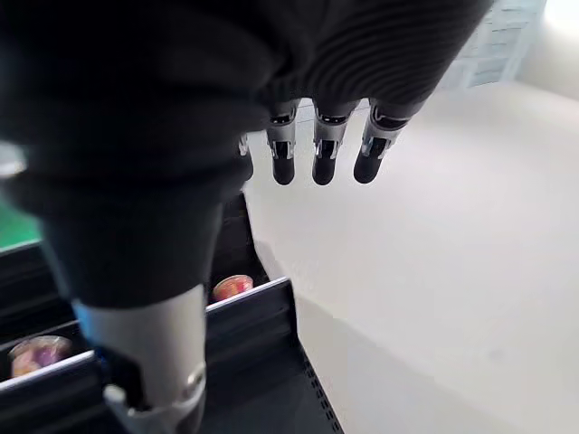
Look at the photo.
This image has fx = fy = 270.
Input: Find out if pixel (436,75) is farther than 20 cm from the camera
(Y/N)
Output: N
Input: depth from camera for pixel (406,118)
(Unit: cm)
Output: 10.7 cm
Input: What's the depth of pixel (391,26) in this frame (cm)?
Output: 6.3 cm
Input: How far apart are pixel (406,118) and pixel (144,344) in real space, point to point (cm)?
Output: 11.5 cm
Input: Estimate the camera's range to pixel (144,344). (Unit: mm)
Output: 66 mm
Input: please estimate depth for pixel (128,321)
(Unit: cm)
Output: 6.4 cm
